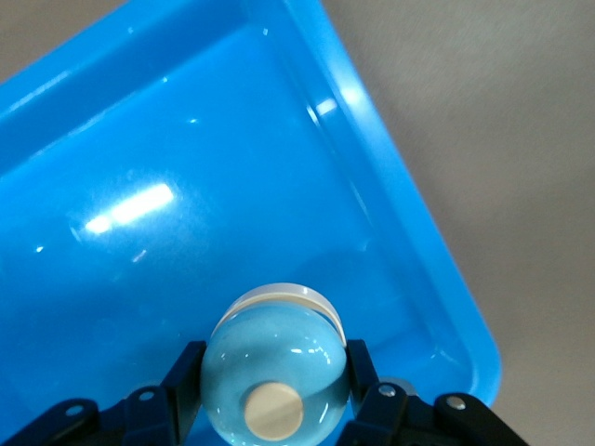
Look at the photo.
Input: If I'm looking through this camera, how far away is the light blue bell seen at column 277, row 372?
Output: Approximately 119 mm
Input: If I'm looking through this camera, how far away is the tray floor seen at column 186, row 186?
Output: Approximately 202 mm
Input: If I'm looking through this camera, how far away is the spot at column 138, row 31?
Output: Approximately 163 mm
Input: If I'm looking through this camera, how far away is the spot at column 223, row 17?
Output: Approximately 176 mm
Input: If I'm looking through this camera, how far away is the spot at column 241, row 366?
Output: Approximately 121 mm
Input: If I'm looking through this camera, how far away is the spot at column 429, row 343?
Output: Approximately 207 mm
